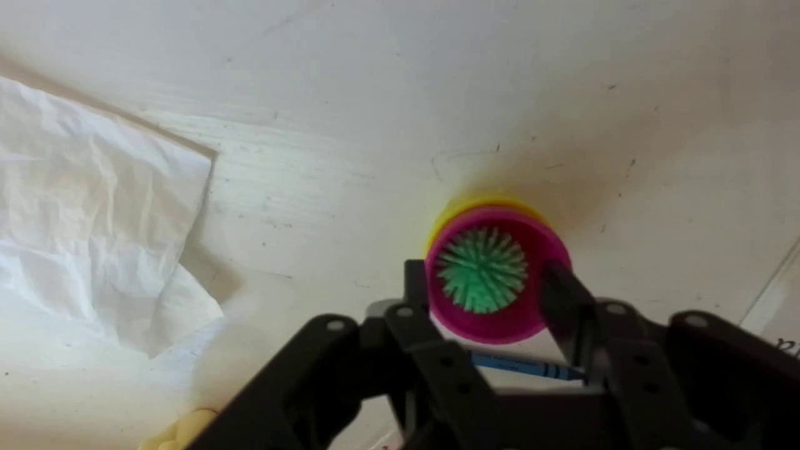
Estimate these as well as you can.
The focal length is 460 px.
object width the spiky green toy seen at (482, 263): 0.036m
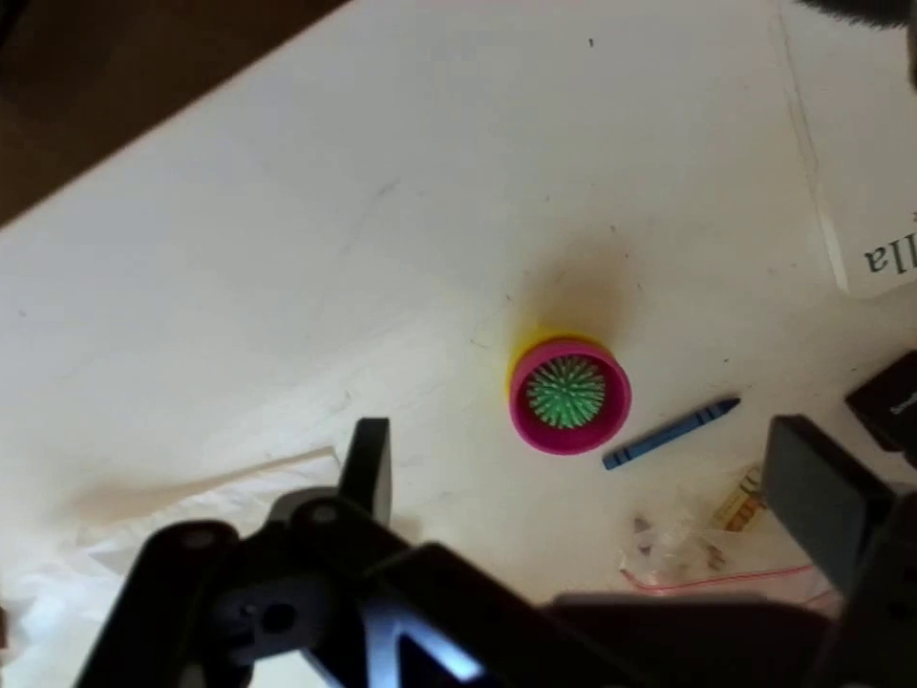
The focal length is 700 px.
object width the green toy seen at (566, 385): 0.038m
